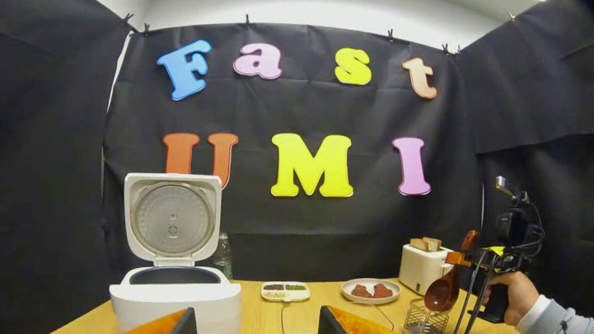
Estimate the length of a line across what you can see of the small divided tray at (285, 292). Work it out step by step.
Real size ≈ 14.8 cm
Edge pixels: (260, 292), (310, 292)
Size in pixels = 310 - 260 = 50 px
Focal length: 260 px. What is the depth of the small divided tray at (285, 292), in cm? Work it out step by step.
Depth = focal length × real size / size in pixels = 260 × 14.8 / 50 = 77.0 cm
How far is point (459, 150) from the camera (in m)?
0.907
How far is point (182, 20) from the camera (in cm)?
102.1
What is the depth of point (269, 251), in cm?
98.4
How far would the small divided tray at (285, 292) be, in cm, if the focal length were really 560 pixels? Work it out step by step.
Depth = focal length × real size / size in pixels = 560 × 14.8 / 50 = 165.8 cm
